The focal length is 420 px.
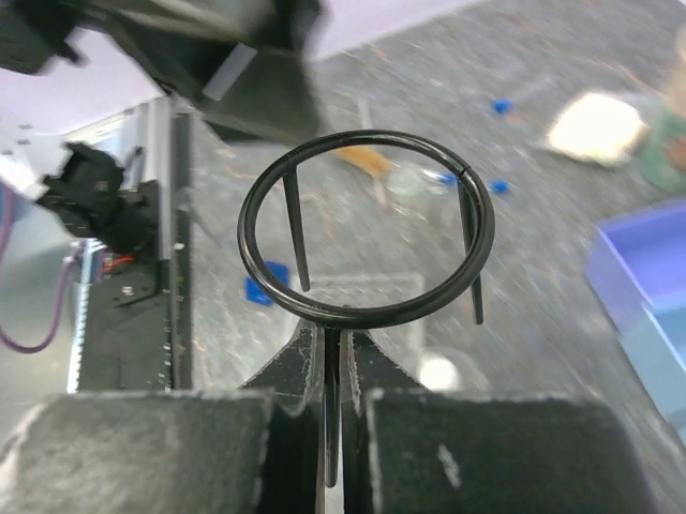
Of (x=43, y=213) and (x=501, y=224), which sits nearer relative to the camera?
(x=501, y=224)

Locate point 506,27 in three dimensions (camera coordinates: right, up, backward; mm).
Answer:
(240, 335, -602)

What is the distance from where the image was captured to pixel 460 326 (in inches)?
15.94

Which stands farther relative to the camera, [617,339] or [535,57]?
[535,57]

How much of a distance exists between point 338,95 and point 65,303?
475 mm

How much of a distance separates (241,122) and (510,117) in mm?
428

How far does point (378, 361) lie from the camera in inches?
3.67

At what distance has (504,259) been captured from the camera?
0.427 meters

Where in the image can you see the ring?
[354, 322]

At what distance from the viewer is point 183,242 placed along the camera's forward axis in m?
0.557

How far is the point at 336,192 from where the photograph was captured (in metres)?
0.528

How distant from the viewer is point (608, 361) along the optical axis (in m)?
0.357

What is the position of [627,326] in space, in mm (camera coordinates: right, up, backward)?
(237, -56, -343)

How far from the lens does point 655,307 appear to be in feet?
0.984

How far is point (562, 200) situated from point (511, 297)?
4.98 inches

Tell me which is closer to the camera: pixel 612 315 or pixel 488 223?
pixel 488 223

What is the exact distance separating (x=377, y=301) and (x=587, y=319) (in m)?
0.195

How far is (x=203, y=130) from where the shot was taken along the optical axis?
66.3 cm
